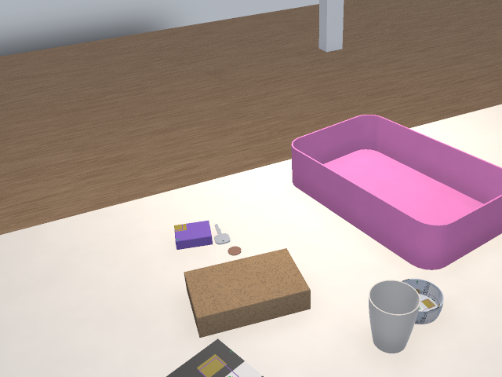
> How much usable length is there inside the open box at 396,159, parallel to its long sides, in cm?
36 cm
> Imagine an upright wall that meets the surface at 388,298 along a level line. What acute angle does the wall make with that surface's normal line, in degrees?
84 deg
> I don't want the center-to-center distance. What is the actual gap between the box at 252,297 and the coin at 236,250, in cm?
6 cm
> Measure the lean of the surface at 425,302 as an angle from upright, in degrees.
90 deg
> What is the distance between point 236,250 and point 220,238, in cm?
5 cm
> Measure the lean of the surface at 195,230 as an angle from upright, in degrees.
90 deg
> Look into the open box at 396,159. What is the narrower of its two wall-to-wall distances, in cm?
22 cm
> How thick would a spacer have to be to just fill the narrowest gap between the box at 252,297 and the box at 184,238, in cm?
10 cm
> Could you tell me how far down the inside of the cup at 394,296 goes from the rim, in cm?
7 cm
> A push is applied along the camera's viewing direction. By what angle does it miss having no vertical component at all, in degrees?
32 deg
